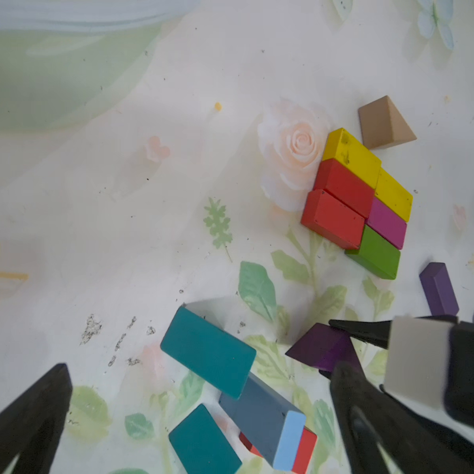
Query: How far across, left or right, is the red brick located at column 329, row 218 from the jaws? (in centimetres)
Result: right 10.8 cm
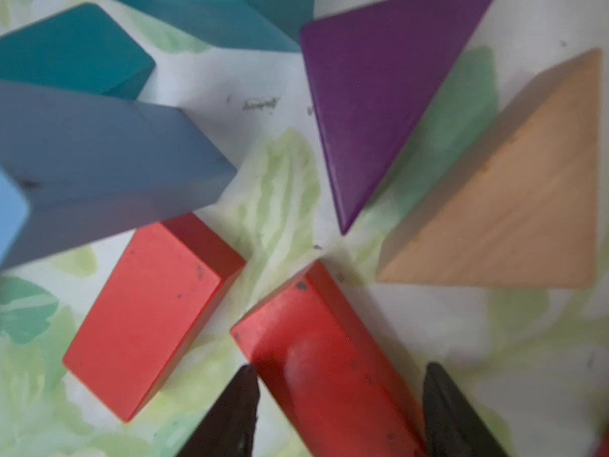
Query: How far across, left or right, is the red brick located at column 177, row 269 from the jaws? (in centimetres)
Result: left 4.8 cm
